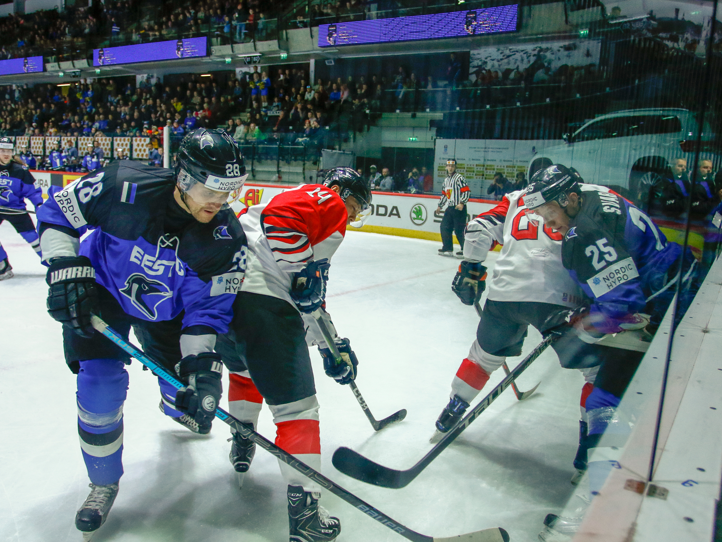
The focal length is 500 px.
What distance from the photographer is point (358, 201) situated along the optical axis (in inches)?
70.7

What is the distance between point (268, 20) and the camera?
1262 cm

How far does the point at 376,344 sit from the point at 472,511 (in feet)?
5.25

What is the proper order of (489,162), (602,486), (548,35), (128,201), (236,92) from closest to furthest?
(602,486) < (128,201) < (548,35) < (489,162) < (236,92)

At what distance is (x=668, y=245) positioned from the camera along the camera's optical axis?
900 millimetres

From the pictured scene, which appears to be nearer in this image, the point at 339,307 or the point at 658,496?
the point at 658,496

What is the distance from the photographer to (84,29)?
1560 centimetres

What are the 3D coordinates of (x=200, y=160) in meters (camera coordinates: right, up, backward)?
(-0.42, 0.28, -1.29)

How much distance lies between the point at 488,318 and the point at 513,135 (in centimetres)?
323

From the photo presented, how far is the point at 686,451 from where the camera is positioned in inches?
34.2

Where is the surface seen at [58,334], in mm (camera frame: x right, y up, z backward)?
(-1833, -381, -3000)

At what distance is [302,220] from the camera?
4.78ft

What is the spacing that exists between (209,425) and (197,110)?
13.6 metres

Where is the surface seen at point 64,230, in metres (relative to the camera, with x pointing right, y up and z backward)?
(-0.80, 0.11, -1.34)

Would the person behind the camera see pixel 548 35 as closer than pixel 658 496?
No

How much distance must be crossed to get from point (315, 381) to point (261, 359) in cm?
116

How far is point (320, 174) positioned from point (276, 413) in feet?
26.4

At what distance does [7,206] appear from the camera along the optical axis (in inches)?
177

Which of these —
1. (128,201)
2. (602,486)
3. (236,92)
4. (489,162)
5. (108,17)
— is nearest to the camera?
(602,486)

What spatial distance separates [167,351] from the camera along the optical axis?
1.63m

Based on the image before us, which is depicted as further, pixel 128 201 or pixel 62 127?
pixel 62 127

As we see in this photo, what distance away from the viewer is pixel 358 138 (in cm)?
910

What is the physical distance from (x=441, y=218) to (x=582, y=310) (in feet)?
19.5
